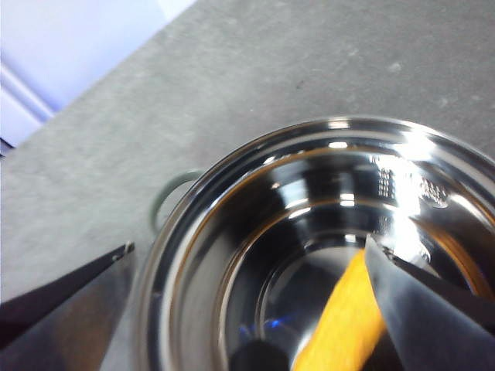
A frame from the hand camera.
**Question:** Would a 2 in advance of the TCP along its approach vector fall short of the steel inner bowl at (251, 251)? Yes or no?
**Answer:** Yes.

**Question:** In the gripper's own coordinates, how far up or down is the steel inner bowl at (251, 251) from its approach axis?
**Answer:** Down: 3.6 in.

